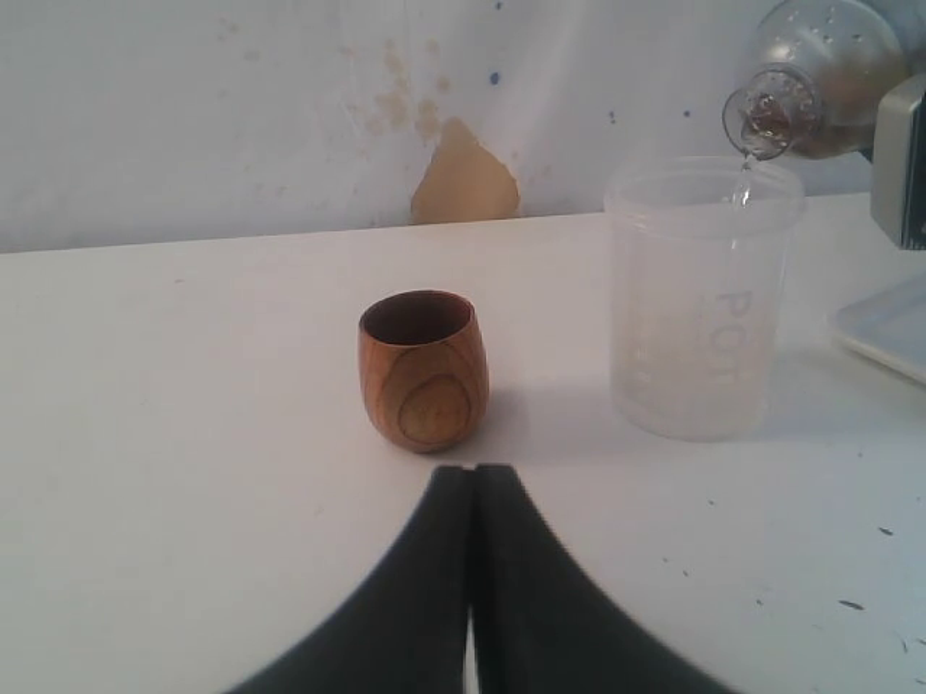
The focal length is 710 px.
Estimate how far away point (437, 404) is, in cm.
38.2
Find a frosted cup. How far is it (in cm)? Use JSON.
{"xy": [699, 249], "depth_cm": 34.6}
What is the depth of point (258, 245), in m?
0.699
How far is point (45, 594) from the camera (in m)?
0.339
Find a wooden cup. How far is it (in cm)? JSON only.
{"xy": [423, 353], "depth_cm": 37.0}
